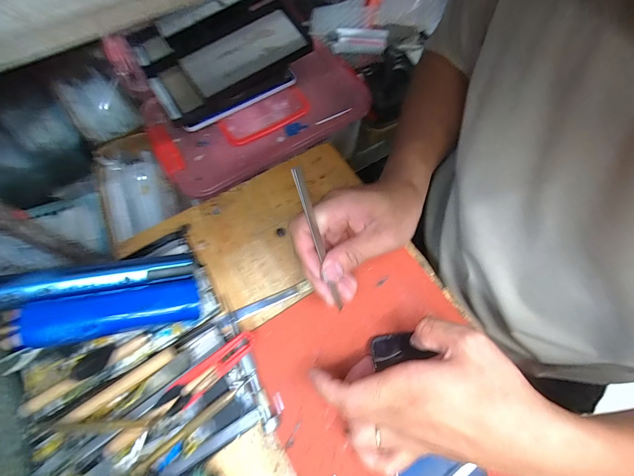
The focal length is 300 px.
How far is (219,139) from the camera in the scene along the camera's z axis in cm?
43.4

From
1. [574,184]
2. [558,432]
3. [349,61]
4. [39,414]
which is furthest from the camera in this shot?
[349,61]

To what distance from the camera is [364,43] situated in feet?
1.712

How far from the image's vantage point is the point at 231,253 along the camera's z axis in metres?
0.332

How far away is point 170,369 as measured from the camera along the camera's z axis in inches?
10.69

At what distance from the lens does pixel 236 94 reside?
0.418m

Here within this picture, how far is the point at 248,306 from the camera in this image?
1.013 feet

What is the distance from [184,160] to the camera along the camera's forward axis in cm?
41.7

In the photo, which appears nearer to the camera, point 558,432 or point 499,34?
point 558,432

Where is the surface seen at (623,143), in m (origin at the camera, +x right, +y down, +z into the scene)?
(0.192, -0.059, 0.189)

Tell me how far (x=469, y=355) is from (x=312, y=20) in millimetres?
536

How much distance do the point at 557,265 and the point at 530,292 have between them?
40mm

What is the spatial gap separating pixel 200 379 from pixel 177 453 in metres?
0.059

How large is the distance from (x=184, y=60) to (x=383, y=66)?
1.123ft

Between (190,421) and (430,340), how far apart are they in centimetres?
21.1

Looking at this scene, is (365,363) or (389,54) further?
(389,54)

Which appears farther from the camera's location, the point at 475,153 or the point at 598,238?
the point at 475,153

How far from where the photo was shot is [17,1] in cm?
15.6

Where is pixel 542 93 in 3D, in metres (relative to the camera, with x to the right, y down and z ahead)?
(0.165, -0.105, 0.220)

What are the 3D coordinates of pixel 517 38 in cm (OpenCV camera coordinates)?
(15.0, -14.9, 22.6)

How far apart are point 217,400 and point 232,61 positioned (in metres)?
0.418

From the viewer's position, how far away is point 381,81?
0.562 meters

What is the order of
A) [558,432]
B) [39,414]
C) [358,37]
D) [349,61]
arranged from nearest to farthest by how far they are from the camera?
1. [558,432]
2. [39,414]
3. [358,37]
4. [349,61]
